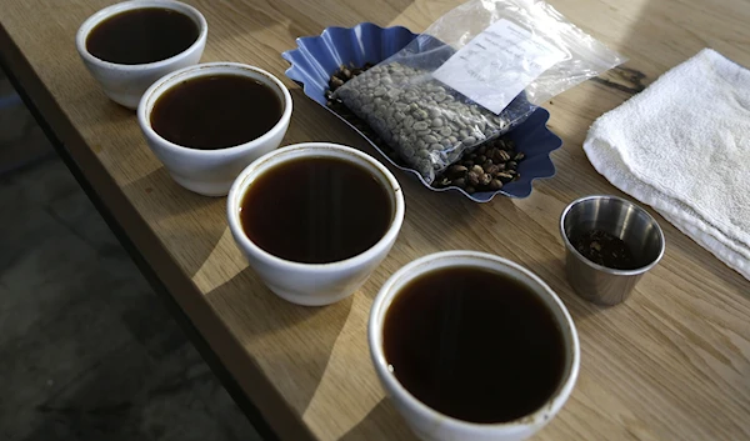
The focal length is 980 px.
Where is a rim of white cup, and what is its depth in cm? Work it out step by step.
Location: (433, 412)
Endpoints: (373, 302), (573, 387)
Span in pixels = √((573 - 373)² + (387 - 302)²) = 217 px
Physical span ≈ 9.5 cm
Depth = focal length · physical span / span in pixels = 980 · 9.5 / 217 = 42.9 cm
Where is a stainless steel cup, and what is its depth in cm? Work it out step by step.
Location: (616, 226)
Endpoints: (604, 304), (614, 196)
Span in pixels = √((614 - 604)² + (304 - 196)²) = 108 px
Physical span ≈ 5.8 cm
Depth = focal length · physical span / span in pixels = 980 · 5.8 / 108 = 52.6 cm
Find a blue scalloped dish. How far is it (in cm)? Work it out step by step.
Location: (379, 50)
Endpoints: (299, 38), (554, 173)
Span in pixels = √((554 - 299)² + (173 - 38)²) = 289 px
Physical span ≈ 18.5 cm
Depth = focal length · physical span / span in pixels = 980 · 18.5 / 289 = 62.7 cm
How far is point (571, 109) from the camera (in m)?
0.623
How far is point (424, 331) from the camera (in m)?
0.451
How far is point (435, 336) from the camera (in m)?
0.452
